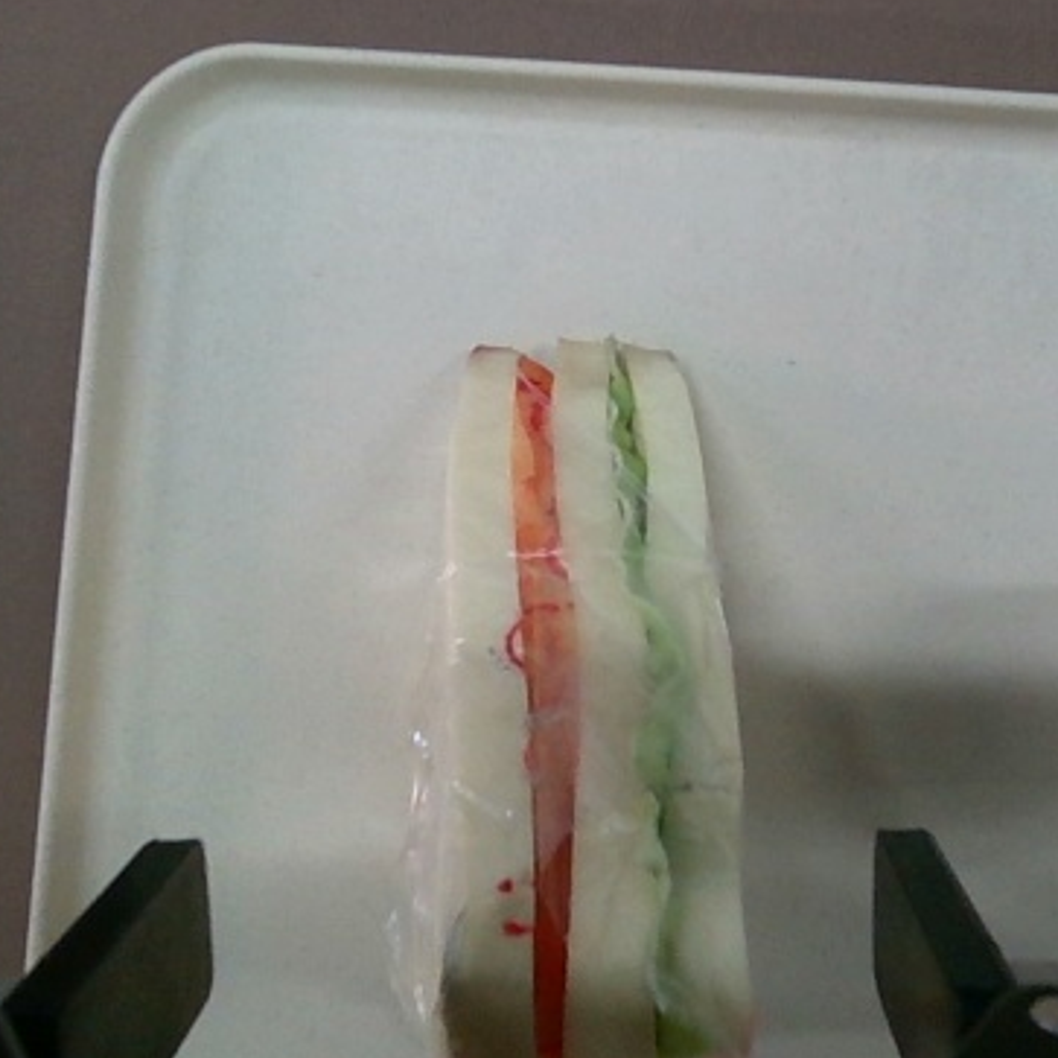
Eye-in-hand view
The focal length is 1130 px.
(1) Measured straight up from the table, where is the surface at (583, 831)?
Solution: Measured up from the table, the surface at (583, 831) is at 92 mm.
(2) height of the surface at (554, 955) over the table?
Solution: Measured up from the table, the surface at (554, 955) is at 97 mm.
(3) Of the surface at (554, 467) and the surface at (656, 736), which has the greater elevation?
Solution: Of the surface at (554, 467) and the surface at (656, 736), the surface at (656, 736) is higher.
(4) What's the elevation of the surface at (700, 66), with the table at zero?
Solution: Relative to the table, the height of the surface at (700, 66) is 0 mm.
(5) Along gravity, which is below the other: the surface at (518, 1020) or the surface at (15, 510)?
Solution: The one that's lower is the surface at (15, 510).
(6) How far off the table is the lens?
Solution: The lens's height over the table is 252 mm.
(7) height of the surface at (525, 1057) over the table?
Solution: The surface at (525, 1057) is 99 mm above the table.
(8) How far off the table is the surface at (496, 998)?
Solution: Measured up from the table, the surface at (496, 998) is at 100 mm.
